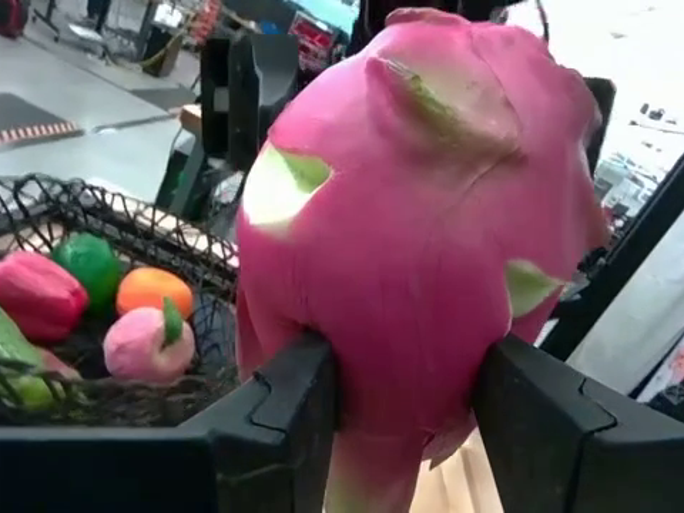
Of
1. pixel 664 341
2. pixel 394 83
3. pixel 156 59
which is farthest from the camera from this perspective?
pixel 156 59

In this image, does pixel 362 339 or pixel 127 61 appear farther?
pixel 127 61

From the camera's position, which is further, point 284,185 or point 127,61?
point 127,61

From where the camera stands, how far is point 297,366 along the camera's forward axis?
0.078 m

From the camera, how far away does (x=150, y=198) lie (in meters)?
2.855

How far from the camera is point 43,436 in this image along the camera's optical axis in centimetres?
3.6

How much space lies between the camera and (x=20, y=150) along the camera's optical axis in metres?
2.644

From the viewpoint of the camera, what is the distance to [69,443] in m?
0.035

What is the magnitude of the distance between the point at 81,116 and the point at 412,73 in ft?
13.067

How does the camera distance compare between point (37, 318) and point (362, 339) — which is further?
point (37, 318)

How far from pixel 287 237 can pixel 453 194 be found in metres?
0.034

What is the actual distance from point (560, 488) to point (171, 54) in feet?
19.677

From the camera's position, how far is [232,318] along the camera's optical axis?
0.587 meters

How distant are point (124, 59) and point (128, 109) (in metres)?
1.457

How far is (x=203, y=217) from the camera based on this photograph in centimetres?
225.0

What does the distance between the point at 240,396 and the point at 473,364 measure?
47 mm

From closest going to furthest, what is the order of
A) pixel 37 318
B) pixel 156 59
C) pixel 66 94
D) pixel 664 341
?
pixel 37 318 < pixel 664 341 < pixel 66 94 < pixel 156 59

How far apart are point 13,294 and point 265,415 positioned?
43.9 centimetres

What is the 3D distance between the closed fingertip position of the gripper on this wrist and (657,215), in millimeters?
625

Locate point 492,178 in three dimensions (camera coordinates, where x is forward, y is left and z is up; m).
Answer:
(0.091, -0.030, 0.016)

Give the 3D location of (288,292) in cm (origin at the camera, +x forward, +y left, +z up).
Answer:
(9.5, 1.1, -0.7)

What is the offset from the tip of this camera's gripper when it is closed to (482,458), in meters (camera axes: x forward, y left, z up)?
(0.508, -0.176, -0.256)

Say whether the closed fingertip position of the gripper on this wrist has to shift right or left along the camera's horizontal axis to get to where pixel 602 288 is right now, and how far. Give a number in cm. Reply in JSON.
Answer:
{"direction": "right", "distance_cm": 34.8}

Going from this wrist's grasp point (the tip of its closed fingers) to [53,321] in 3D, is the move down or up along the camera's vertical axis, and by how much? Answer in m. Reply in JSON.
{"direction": "down", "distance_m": 0.038}

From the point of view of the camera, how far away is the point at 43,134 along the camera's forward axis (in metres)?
2.926

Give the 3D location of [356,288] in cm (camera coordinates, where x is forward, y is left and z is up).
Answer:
(8.8, -0.3, -0.6)

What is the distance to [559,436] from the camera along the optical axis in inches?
2.42
